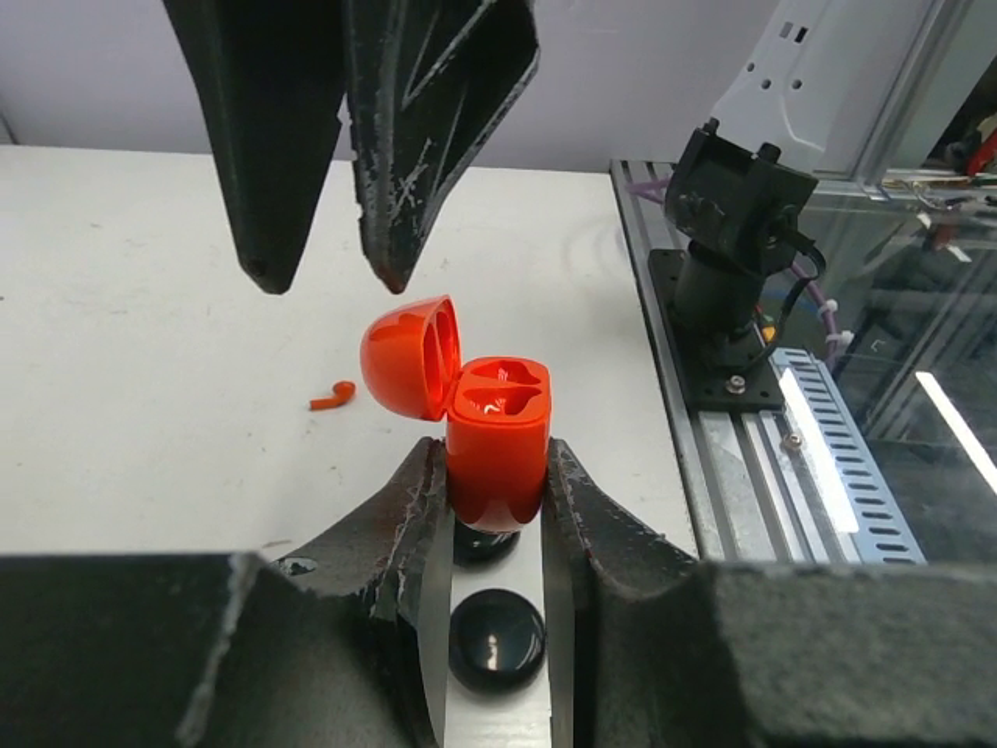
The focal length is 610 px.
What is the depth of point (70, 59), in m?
0.659
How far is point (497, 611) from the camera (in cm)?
29.1
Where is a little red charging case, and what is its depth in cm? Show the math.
Position in the image: (493, 401)
Opposite edges: (407, 306), (539, 497)
Size in the image = √((539 - 407)² + (497 - 306)²) = 232 px
Actual size ≈ 4.7 cm
Depth = focal length × actual size / size in the image = 610 × 4.7 / 232 = 12.4 cm
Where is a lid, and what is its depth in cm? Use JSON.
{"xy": [410, 349], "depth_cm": 11.5}
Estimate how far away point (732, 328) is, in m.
0.458
